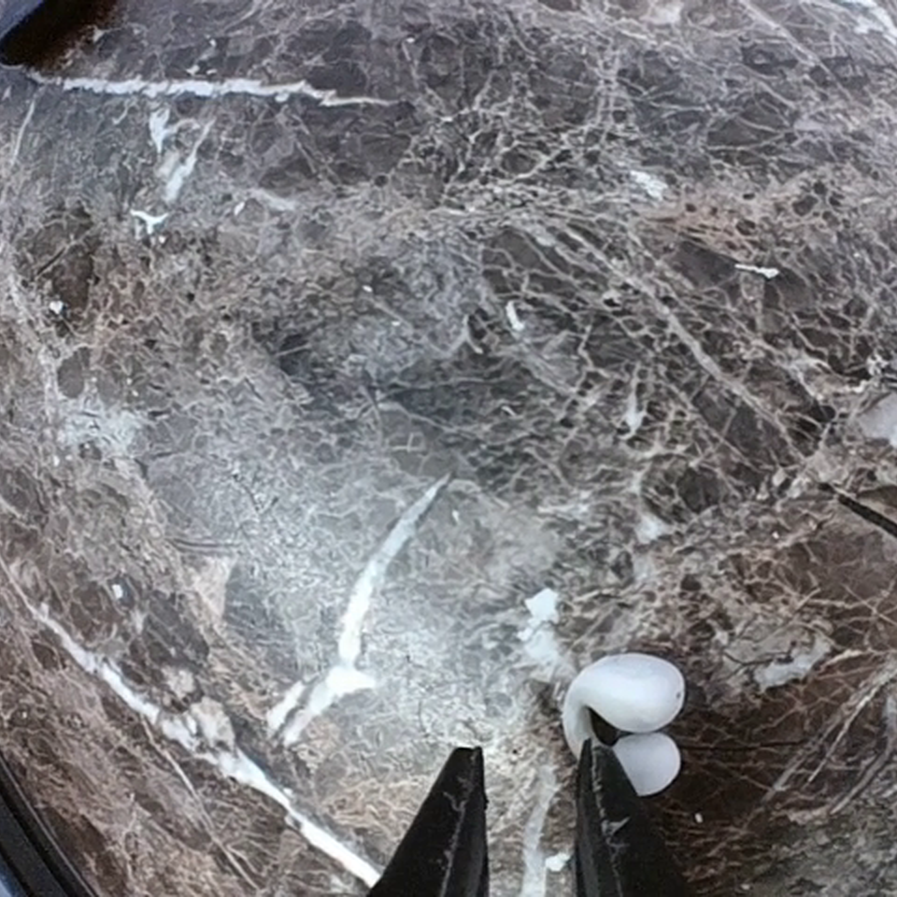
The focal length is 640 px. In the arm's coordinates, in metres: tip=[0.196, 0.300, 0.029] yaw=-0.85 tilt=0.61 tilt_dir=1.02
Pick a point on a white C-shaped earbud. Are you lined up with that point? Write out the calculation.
White C-shaped earbud: pixel (634, 690)
Where the gripper would land if it went straight down: (554, 734)
Offset right in the image ≈ 0.016 m
Offset up in the image ≈ 0.012 m
Image right, in the arm's axes = (cos(yaw), sin(yaw)) = (cos(-0.85), sin(-0.85)) = (0.660, -0.751)
Image up, in the arm's axes = (-sin(yaw), cos(yaw)) = (0.751, 0.660)
Move = offset right × image right + offset up × image up = 0.016 × (0.660, -0.751) + 0.012 × (0.751, 0.660) = (0.020, -0.004) m
New position = tip + move = (0.196, 0.300) + (0.020, -0.004) = (0.216, 0.296) m
Distance to move = √(0.020² + (-0.004)²) = 0.02040 m
Lined up (within 0.02 m)? 0.02040 ≥ 0.02, so no
